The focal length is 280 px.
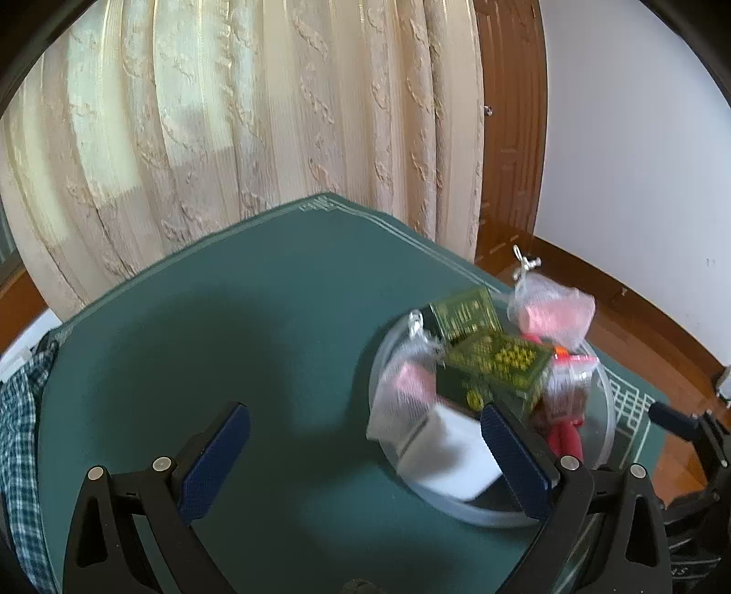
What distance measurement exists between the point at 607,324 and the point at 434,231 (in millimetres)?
1302

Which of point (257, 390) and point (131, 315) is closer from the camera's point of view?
point (257, 390)

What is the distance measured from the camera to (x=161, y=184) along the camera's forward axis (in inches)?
15.33

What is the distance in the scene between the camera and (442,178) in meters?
0.66

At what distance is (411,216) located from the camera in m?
0.72

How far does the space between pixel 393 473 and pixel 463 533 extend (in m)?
0.07

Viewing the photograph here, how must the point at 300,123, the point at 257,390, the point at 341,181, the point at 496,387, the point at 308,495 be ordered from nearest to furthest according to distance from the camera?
the point at 496,387
the point at 308,495
the point at 257,390
the point at 300,123
the point at 341,181

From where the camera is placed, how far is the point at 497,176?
3.535 ft

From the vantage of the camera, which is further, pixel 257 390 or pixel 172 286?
pixel 172 286

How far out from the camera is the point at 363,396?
0.798 feet

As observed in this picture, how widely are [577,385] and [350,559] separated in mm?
214

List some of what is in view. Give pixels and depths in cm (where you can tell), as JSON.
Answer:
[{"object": "white block", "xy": [452, 450], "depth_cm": 14.1}, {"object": "bowl", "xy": [603, 421]}]

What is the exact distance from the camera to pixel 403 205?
70.5 centimetres

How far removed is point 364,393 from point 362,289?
148mm

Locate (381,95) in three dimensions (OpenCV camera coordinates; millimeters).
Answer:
(31, -495, 483)

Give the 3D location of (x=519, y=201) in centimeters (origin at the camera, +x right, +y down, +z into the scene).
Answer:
(82.7, -64.0, 128.7)

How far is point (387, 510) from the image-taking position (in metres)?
0.17

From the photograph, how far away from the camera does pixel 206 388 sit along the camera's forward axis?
25.3 centimetres
